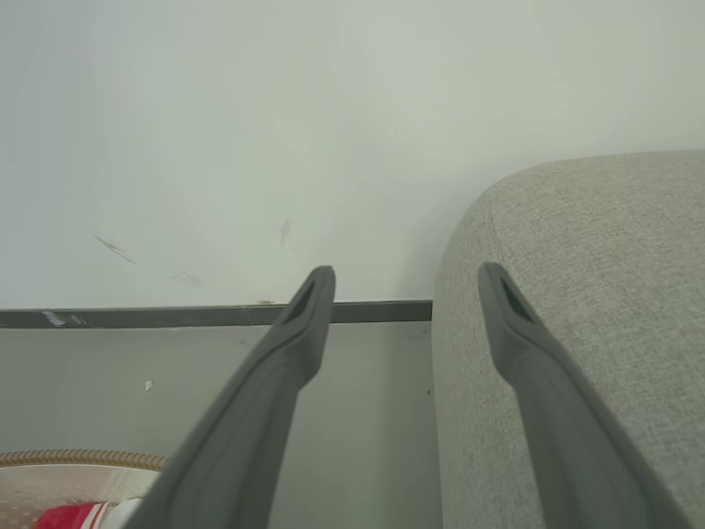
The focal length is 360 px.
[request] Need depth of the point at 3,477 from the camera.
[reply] The point at 3,477 sits about 34.2 cm away.
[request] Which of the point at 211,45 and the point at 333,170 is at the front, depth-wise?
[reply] Going with the point at 211,45.
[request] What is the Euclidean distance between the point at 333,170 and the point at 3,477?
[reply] I'd say 42.7 cm.
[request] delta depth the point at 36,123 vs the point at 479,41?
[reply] It's 11.2 cm deeper.
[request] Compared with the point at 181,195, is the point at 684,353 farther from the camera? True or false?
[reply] false
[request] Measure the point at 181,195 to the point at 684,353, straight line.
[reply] About 48.6 cm apart.
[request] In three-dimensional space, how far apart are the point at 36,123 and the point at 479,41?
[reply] Best guess: 47.0 cm.
